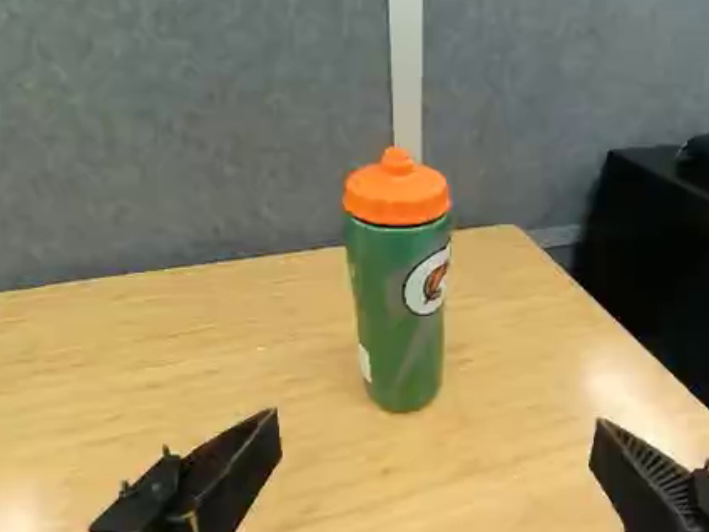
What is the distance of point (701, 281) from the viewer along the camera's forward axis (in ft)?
1.561

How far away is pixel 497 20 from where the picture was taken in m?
0.540

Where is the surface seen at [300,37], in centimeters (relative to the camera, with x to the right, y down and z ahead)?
(-5.6, -25.6, 52.8)

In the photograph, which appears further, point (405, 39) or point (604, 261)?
point (604, 261)

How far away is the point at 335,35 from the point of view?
0.531 m

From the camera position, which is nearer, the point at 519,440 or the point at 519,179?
the point at 519,440

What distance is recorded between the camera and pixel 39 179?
0.567 m

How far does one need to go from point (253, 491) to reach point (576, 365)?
0.353 meters

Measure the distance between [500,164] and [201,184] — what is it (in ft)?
1.415

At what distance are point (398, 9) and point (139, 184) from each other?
1.254 ft

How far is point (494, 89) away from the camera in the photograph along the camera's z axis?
581 mm

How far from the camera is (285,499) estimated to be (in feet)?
0.982

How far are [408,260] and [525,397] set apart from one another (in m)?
0.200

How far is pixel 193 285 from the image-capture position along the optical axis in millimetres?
574

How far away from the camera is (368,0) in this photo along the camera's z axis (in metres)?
0.517

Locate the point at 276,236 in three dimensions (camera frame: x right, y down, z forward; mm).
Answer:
(-110, -38, 642)

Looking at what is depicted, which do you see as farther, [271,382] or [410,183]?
[271,382]

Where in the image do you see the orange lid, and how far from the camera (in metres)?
(397,196), 0.258 metres
